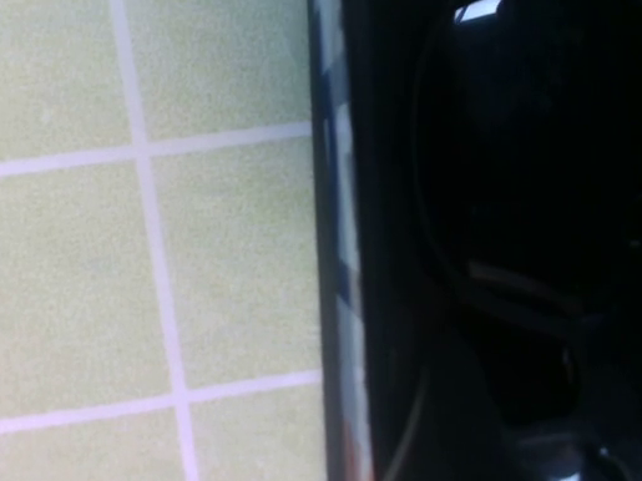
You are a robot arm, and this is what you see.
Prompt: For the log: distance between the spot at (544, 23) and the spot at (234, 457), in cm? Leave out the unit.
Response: 9.8

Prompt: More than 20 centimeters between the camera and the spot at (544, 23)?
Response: No

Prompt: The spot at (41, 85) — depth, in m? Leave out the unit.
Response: 0.141

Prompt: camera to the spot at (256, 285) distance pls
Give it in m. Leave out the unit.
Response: 0.147

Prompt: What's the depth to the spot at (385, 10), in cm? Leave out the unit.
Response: 12.9

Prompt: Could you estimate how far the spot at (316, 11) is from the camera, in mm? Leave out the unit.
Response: 144

